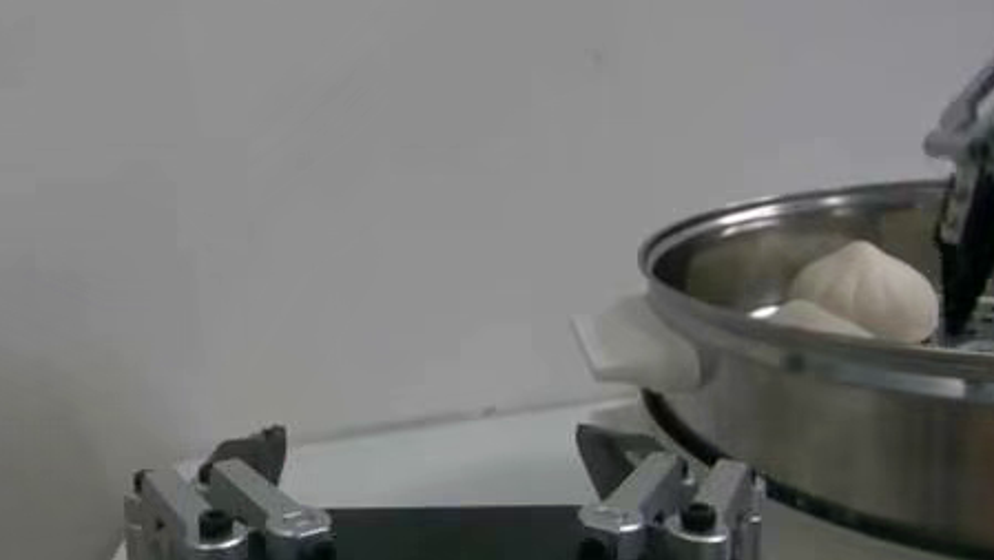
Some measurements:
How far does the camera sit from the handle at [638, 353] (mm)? 322 mm.
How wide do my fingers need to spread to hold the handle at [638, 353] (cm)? 4 cm.
